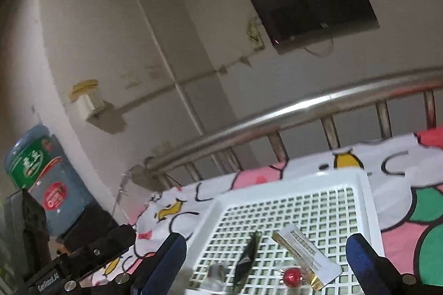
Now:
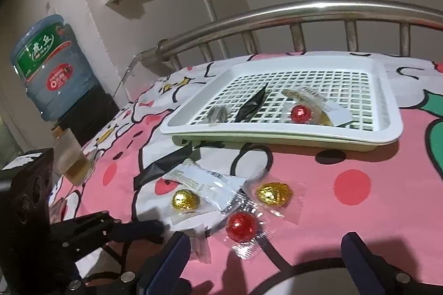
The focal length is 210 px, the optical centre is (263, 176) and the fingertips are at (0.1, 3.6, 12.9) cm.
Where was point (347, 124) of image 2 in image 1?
[336, 278]
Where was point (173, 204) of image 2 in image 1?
out of view
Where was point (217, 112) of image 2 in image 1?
[215, 270]
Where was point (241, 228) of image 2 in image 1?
out of view
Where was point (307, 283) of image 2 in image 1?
out of view
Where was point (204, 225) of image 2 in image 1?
out of view
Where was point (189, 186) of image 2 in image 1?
out of view
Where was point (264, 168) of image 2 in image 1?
out of view
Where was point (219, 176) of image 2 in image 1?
out of view
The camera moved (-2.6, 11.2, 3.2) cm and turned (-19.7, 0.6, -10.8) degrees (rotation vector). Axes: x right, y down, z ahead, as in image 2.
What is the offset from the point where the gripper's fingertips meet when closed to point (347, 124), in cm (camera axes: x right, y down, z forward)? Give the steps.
Match in image 1: (336, 278)
Lens distortion: too large to triangulate
Depth ~ 21.8 cm
Right of the camera ~ 9.4 cm
Down from the camera ~ -5.8 cm
From the fingertips = (right, down, depth) - fingertips = (9.4, -5.8, 21.8) - (0.1, 3.6, 12.9) = (9.3, -9.4, 8.9) cm
Between the fingers? no
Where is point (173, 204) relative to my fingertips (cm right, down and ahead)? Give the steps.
Match in image 1: out of view, so can't triangulate
Depth ~ 19.9 cm
Right of the camera ~ -9.2 cm
Down from the camera ~ 2.8 cm
From the fingertips = (right, down, depth) - fingertips = (-9.2, 2.8, 19.9) - (0.1, 3.6, 12.9) = (-9.3, -0.8, 7.0) cm
Between the fingers? no
